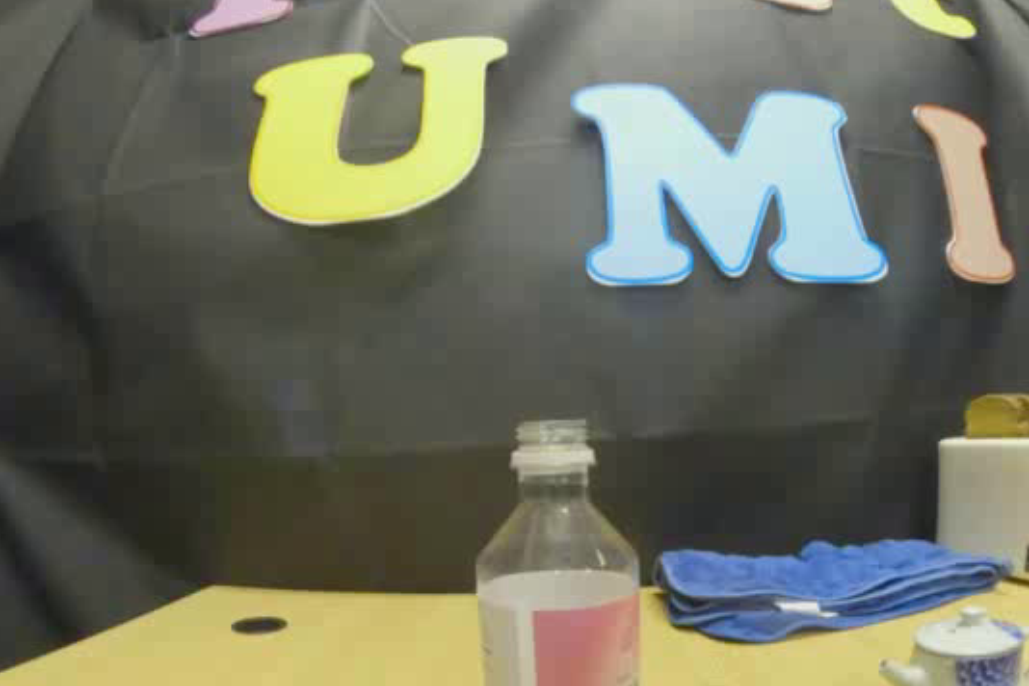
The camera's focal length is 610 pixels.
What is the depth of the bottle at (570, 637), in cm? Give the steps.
Real size ≈ 5.6 cm
Opposite edges: (483, 639), (637, 637)
Size in the image = √((637 - 483)² + (639 - 637)²) = 154 px
Distance from the camera = focal length · real size / size in the image = 610 · 5.6 / 154 = 22.2 cm
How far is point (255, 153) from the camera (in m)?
0.658
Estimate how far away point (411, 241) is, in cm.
66.2
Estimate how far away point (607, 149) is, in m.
0.667
